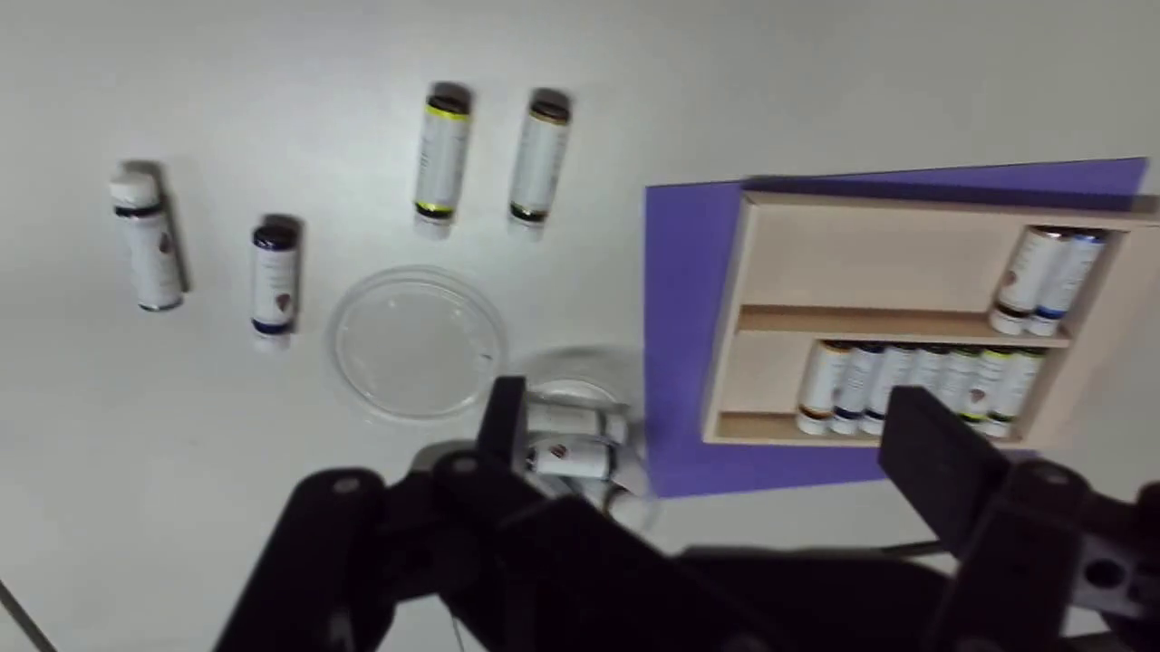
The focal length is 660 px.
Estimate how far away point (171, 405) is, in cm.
45.7
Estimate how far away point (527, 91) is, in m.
0.38
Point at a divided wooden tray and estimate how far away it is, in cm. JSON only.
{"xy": [878, 259], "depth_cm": 44.7}
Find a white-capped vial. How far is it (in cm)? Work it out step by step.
Location: (151, 251)
Edge pixels: (131, 172), (165, 310)
Size in the image = sqrt((165 - 131)**2 + (310 - 172)**2) = 142 px
Physical size ~ 8.0 cm
Distance from the camera = focal length * physical size / size in the image = 660 * 8.0 / 142 = 37.2 cm
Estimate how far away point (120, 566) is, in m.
0.53
